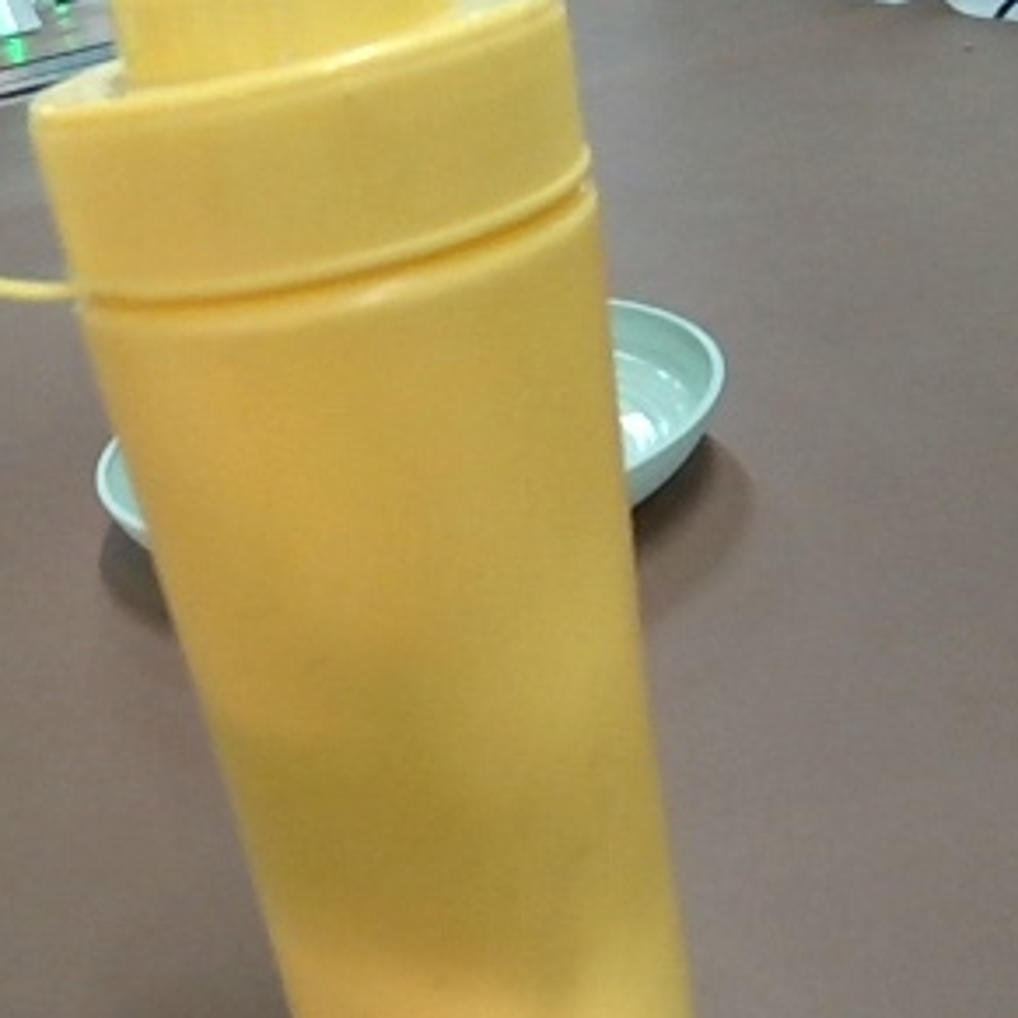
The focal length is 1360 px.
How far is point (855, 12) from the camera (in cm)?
106.1
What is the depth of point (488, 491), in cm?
14.8
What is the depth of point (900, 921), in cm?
23.8
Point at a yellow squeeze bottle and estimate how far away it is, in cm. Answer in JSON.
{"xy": [316, 183], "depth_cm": 13.1}
